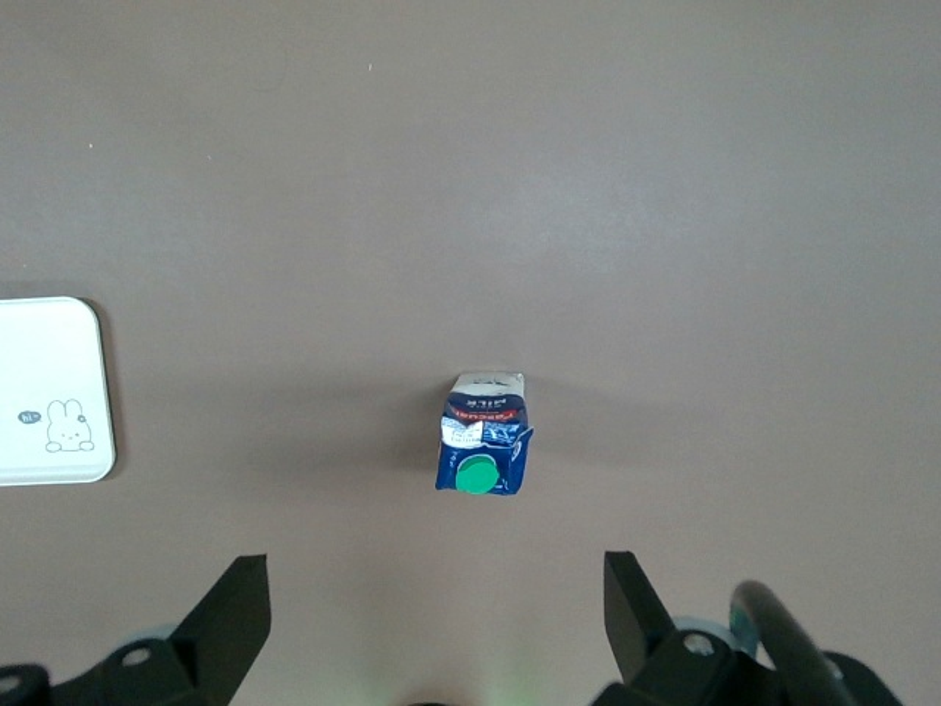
The milk carton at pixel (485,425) left of the gripper? True or false?
False
Tell me the along-axis distance from the gripper's tips to the milk carton. [cm]
28.3 centimetres
